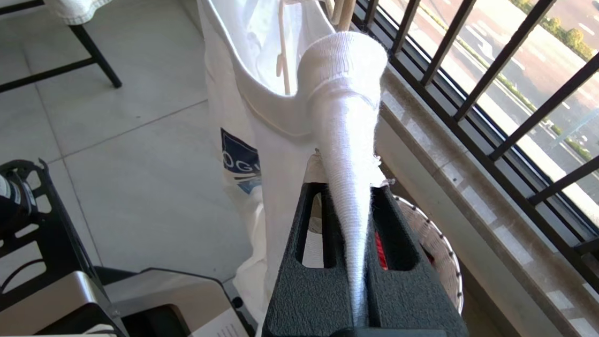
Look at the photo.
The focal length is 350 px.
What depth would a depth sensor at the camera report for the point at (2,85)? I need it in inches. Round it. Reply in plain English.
Somewhere near 47 inches.
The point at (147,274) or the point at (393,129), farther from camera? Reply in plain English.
It would be the point at (393,129).
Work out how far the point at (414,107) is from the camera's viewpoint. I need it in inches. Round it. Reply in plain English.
Depth: 37 inches.
